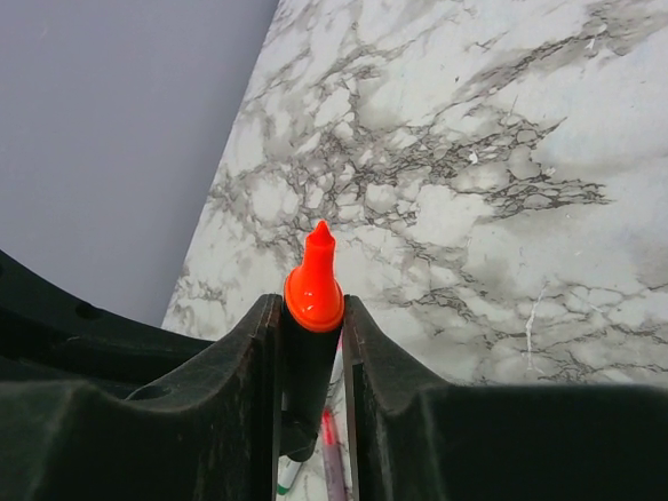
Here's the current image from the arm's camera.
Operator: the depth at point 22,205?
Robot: 57.4 centimeters
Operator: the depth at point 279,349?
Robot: 13.2 centimeters
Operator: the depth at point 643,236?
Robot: 19.9 centimeters
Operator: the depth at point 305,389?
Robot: 14.4 centimeters
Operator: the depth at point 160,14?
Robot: 63.8 centimeters
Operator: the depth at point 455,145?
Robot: 30.4 centimeters
